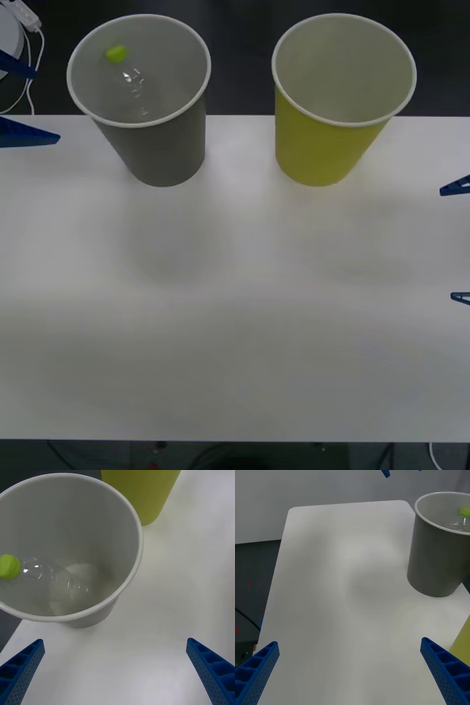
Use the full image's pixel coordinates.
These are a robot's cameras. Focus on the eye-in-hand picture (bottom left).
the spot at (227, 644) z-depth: 42.6 cm
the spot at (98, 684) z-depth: 38.8 cm
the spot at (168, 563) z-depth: 49.0 cm
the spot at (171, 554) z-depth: 49.9 cm
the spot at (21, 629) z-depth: 41.2 cm
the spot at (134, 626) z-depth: 43.1 cm
